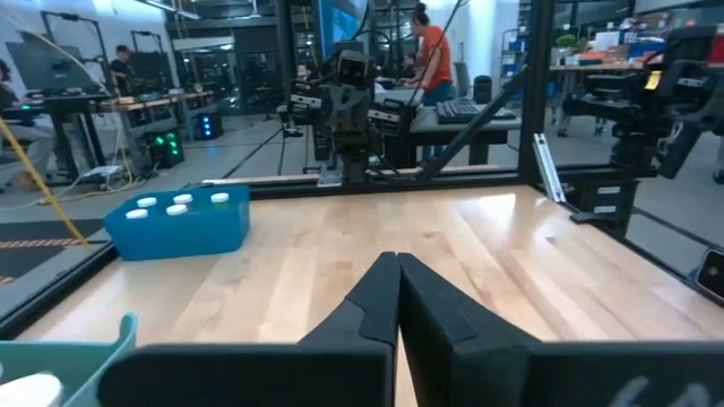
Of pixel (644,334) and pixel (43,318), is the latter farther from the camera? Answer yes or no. yes
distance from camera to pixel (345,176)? 0.77 metres
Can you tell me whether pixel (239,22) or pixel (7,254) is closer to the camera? pixel (7,254)
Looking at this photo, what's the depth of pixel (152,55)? 4.32 metres
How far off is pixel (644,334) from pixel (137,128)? 4.73 metres
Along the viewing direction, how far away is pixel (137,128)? 4.03 metres
